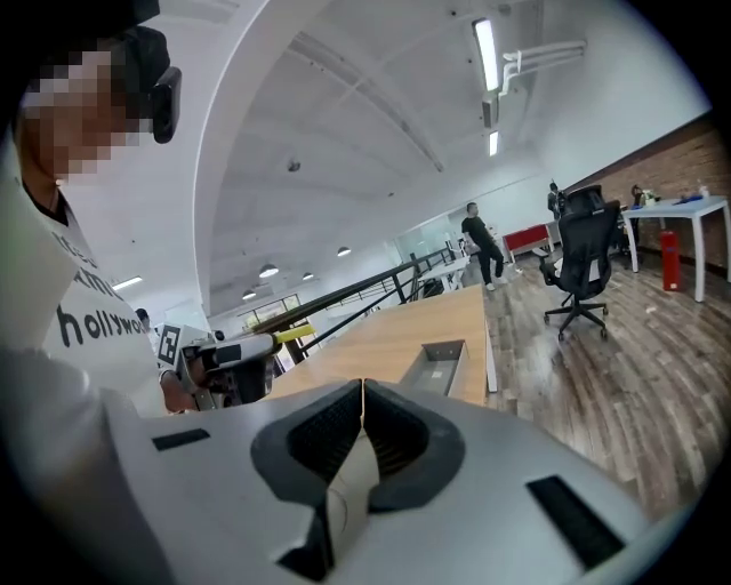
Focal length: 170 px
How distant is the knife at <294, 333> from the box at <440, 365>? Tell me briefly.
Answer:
The distance separating the box at <440, 365> and the knife at <294, 333> is roughly 35.0 cm.
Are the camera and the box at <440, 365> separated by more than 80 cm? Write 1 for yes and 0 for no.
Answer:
0
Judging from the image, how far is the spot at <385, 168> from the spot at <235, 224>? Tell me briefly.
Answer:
As the crow flies, the spot at <385, 168> to the spot at <235, 224> is 402.1 cm.
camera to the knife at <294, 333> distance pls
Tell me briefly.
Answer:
The knife at <294, 333> sits 20.5 cm from the camera.
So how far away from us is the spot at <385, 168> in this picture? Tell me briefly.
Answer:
Seen from the camera, the spot at <385, 168> lies at a depth of 392.1 cm.
